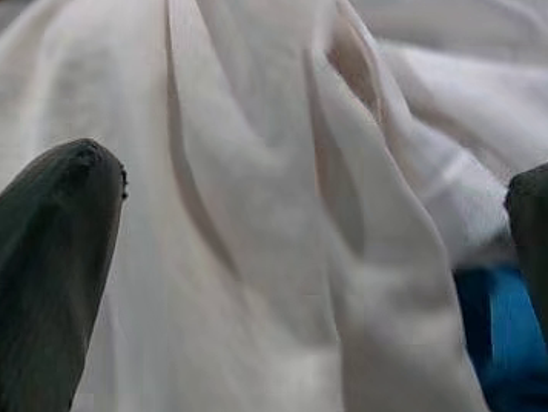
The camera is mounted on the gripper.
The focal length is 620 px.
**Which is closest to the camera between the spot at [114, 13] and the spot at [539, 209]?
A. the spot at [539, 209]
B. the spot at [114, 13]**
A

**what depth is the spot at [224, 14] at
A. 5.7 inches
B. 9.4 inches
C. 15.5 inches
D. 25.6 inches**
A

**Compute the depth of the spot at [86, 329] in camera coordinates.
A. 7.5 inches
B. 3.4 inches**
B

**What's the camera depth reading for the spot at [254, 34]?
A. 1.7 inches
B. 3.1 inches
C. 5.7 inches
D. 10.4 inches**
C

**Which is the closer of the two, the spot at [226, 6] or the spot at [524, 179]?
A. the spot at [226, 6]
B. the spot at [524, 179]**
B

